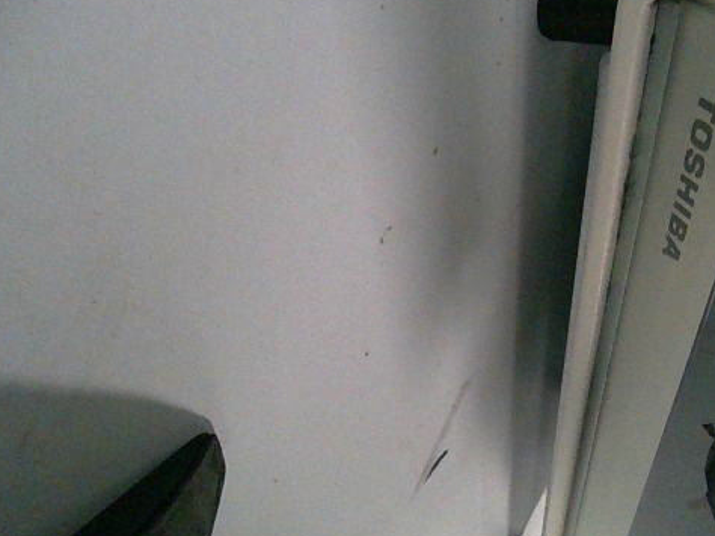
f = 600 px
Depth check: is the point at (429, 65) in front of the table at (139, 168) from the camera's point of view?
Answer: Nope.
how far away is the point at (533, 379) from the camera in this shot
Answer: 27.6cm.
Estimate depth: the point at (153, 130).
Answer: 7.6cm.
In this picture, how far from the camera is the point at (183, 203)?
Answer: 8.3cm.
